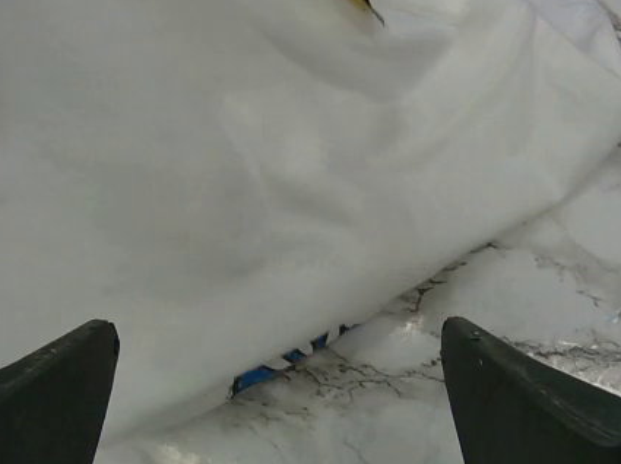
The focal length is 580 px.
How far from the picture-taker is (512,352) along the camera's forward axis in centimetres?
11.5

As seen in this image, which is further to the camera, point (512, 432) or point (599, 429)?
point (512, 432)

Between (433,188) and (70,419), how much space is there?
0.19m

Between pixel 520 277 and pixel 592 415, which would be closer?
pixel 592 415

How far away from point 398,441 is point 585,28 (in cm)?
22.5

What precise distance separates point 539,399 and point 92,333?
0.318ft

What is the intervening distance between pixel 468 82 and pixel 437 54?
19mm

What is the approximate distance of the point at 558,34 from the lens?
10.63 inches

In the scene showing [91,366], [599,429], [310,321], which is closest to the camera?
[599,429]

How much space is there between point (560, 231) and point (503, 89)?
0.07 meters

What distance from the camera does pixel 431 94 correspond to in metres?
0.27

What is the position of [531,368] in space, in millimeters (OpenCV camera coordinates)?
(40, 25, 105)

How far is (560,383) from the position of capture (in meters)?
0.10

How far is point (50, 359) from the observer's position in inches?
4.39

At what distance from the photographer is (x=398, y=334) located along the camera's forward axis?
0.28m

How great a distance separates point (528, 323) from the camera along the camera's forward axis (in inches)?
10.43

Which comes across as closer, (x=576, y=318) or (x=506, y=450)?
(x=506, y=450)

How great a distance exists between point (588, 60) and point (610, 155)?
0.04m

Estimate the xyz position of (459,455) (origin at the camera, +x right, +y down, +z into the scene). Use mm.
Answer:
(68, 102, 258)

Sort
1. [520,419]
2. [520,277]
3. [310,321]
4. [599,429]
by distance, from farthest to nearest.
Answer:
1. [520,277]
2. [310,321]
3. [520,419]
4. [599,429]

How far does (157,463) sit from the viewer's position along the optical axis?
30.0 cm

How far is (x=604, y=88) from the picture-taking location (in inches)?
10.35

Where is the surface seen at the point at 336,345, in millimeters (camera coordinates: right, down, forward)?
(13, 57, 288)
